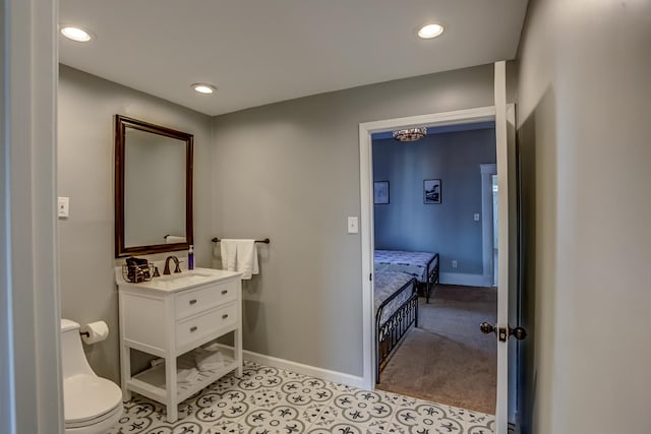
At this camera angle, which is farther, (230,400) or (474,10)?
(230,400)

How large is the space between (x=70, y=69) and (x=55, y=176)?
7.18 feet

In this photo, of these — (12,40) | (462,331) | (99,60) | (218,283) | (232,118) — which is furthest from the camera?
(462,331)

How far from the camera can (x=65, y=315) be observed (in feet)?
6.92

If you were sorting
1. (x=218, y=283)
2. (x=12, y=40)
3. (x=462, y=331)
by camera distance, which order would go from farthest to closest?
1. (x=462, y=331)
2. (x=218, y=283)
3. (x=12, y=40)

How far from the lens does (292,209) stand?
278cm

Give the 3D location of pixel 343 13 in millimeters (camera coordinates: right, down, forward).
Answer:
(84, -955, 1581)

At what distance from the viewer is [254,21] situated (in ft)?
5.39

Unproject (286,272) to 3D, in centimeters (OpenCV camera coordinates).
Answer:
(-33, 47, 283)

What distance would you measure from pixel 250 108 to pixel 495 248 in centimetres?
457

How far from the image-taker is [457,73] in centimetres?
220

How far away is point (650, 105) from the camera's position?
56cm

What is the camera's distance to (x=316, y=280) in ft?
8.83

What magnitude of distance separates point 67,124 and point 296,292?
6.38ft

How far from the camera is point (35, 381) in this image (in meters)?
0.46

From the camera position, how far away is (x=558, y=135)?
1071 millimetres

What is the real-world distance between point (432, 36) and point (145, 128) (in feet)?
6.84

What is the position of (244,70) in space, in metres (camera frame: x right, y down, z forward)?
(-0.53, -0.95, 2.19)

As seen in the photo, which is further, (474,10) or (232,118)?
(232,118)

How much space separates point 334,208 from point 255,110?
3.74ft

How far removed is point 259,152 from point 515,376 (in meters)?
2.47

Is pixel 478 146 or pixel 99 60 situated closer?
pixel 99 60

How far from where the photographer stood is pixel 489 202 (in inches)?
218
